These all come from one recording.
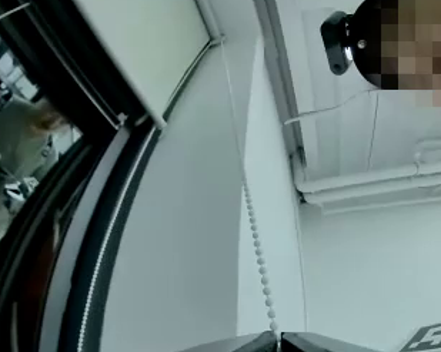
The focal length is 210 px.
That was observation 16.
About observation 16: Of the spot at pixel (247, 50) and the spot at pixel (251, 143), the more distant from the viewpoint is the spot at pixel (247, 50).
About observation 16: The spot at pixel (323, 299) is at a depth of 1365 mm.
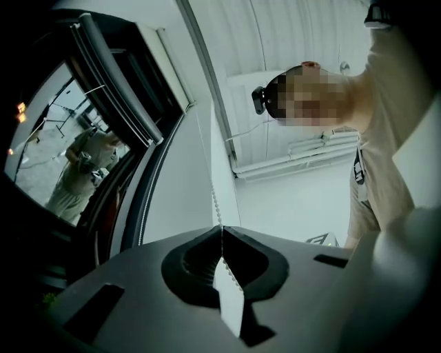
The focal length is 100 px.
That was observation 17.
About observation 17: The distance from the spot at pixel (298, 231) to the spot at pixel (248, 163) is 1573 mm.
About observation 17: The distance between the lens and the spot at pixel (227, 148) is 1850 mm.
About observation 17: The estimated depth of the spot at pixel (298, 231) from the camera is 1341 mm.
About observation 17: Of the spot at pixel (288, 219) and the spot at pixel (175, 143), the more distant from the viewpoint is the spot at pixel (288, 219).
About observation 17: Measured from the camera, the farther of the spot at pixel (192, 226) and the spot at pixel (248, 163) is the spot at pixel (248, 163).
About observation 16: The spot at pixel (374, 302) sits 1176 mm from the camera.
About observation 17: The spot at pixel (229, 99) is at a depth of 1003 mm.
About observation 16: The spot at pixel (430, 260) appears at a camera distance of 1167 mm.
